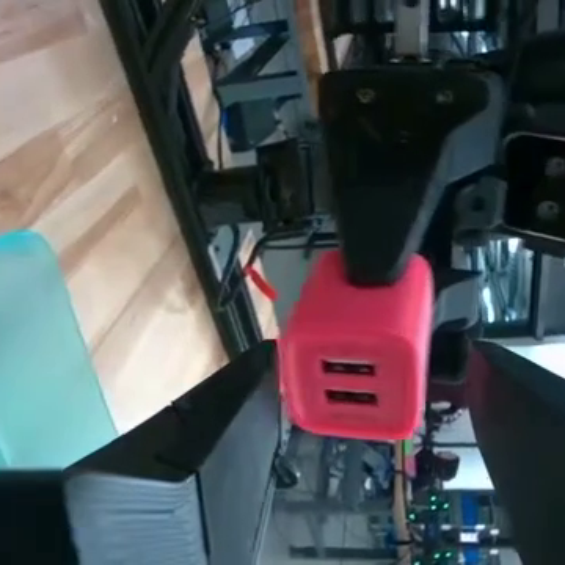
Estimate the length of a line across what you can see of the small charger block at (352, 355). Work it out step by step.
Physical size ≈ 3.5 cm
Edges: (345, 437), (359, 287)
Apparent size = sqrt((359 - 345)^2 + (437 - 287)^2) = 151 px
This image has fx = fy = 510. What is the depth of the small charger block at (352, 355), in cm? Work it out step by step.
Depth = focal length * physical size / apparent size = 510 * 3.5 / 151 = 11.8 cm
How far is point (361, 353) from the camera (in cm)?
11.1
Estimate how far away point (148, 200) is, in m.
0.448
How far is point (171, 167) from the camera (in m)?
0.469
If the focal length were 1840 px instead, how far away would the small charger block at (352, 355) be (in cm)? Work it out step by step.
Depth = focal length * physical size / apparent size = 1840 * 3.5 / 151 = 42.6 cm
